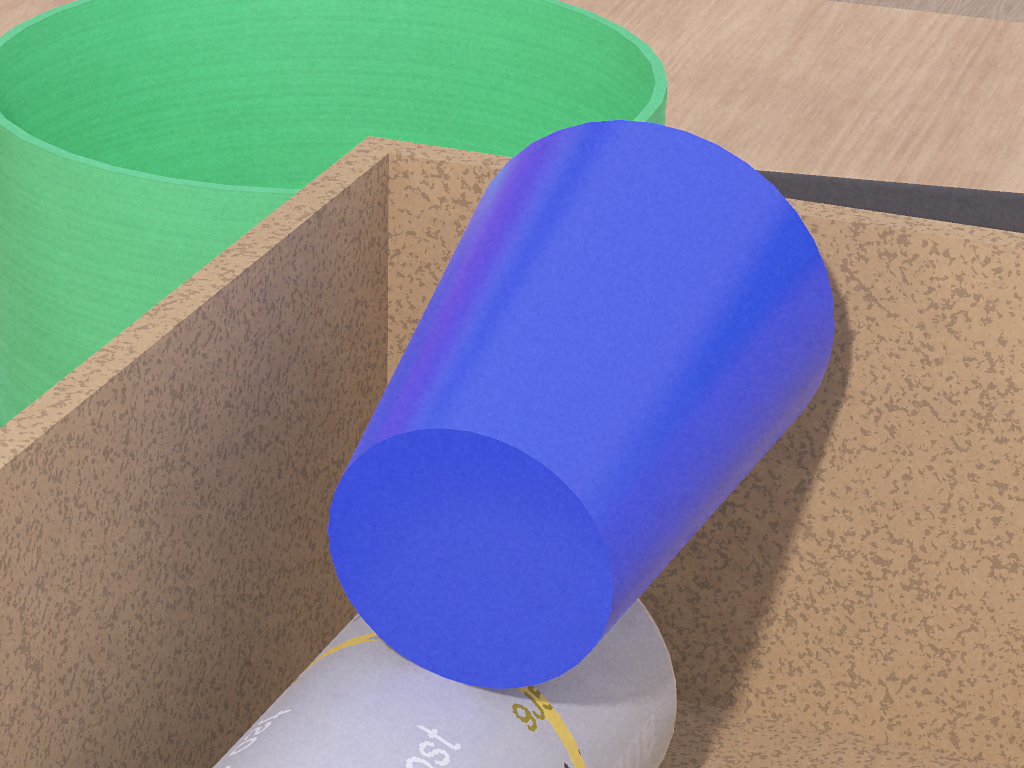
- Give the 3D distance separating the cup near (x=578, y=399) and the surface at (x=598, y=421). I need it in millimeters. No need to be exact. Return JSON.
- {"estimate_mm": 5}
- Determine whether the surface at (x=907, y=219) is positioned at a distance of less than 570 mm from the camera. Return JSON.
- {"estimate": false}
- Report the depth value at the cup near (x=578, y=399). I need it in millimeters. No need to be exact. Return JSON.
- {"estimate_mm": 683}
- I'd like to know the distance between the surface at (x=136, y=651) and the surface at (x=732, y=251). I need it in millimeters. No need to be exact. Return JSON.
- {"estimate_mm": 137}
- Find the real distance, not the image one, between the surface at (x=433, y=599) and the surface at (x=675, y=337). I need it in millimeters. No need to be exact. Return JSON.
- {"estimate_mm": 67}
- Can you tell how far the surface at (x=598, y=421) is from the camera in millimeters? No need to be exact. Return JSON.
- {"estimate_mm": 682}
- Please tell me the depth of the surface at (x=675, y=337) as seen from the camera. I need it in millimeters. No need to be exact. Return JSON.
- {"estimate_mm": 706}
